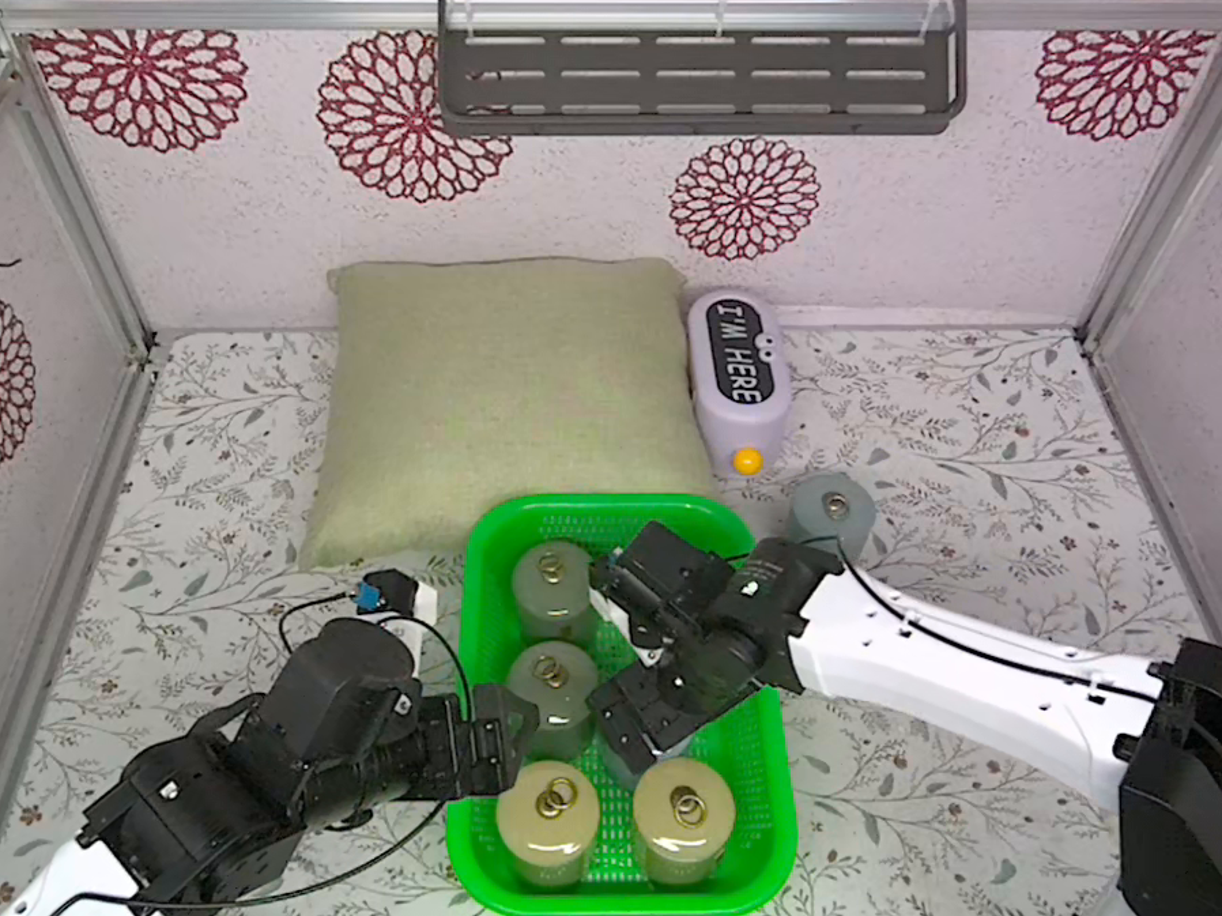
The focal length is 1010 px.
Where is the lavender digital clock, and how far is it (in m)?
(739, 349), 1.081 m
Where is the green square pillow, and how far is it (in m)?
(554, 379), 1.019 m
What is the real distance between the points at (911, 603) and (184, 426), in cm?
87.6
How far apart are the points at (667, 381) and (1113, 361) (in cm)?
63.3
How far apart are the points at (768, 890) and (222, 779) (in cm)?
42.6
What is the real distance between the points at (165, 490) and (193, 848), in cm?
67.4
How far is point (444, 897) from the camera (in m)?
0.828
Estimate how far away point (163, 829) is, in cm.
49.6
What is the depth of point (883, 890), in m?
0.834
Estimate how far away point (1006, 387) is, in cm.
119.2
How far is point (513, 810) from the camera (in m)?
0.785
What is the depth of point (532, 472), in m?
0.962
